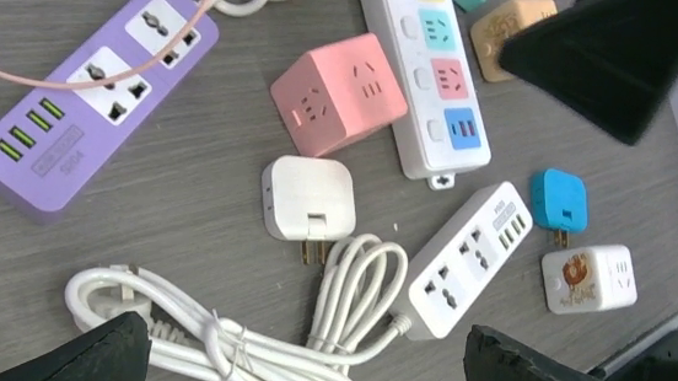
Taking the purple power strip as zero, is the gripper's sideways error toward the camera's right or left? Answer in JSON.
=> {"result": "right"}
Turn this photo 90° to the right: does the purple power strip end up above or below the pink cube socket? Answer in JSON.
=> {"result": "above"}
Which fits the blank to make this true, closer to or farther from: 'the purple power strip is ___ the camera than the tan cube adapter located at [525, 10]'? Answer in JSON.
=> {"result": "closer to"}
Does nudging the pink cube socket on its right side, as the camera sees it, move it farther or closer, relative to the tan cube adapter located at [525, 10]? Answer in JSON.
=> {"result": "farther"}
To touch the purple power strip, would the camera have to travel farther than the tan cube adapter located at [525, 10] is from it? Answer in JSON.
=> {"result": "no"}
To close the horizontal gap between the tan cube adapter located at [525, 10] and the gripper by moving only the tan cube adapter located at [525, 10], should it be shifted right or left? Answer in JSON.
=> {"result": "left"}
